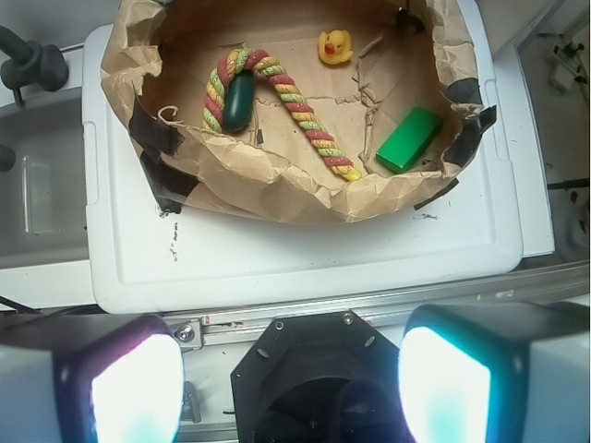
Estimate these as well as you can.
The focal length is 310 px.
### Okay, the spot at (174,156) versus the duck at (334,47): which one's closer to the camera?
The spot at (174,156) is closer.

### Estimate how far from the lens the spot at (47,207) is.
The camera is 31 centimeters from the spot at (47,207).

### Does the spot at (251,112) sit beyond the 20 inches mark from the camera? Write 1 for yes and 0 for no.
0

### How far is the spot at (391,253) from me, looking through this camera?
That's 28 centimeters.

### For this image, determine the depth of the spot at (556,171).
Its depth is about 28 centimeters.

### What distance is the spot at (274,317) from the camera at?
About 27 centimeters from the camera.

